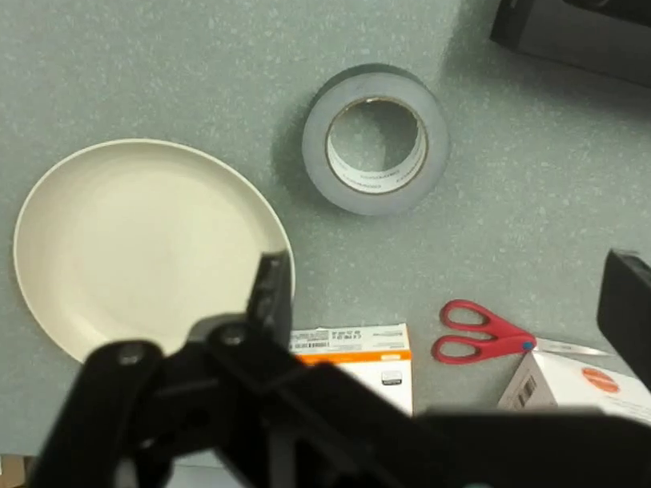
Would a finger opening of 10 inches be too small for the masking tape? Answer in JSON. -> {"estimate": false}
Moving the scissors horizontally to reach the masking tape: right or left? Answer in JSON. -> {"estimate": "left"}
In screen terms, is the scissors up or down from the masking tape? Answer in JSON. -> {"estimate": "down"}
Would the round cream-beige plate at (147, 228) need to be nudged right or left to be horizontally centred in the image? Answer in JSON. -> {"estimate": "right"}
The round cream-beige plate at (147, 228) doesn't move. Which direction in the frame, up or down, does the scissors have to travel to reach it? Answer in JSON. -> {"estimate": "up"}
